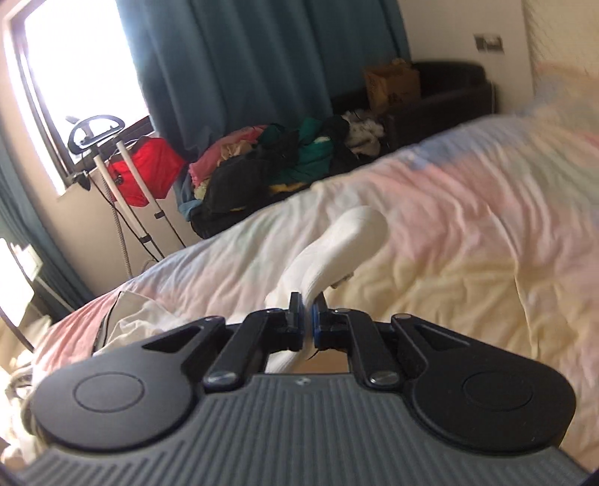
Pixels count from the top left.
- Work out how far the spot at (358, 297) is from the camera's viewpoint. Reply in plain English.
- Seen from the camera, the spot at (358, 297) lies at a depth of 37.7 centimetres.
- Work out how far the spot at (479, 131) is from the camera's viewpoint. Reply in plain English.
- Seen from the camera, the spot at (479, 131) lies at a depth of 60.2 centimetres.
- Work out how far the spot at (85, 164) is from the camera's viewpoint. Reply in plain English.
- Seen from the camera, the spot at (85, 164) lies at a depth of 128.6 centimetres.
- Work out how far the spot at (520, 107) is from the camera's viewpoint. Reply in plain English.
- Seen from the camera, the spot at (520, 107) lies at a depth of 90.7 centimetres.
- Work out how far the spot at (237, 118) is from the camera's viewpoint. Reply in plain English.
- Seen from the camera, the spot at (237, 118) lies at a depth of 136.8 centimetres.
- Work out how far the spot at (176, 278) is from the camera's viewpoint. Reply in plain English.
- Seen from the camera, the spot at (176, 278) lies at a depth of 51.6 centimetres.
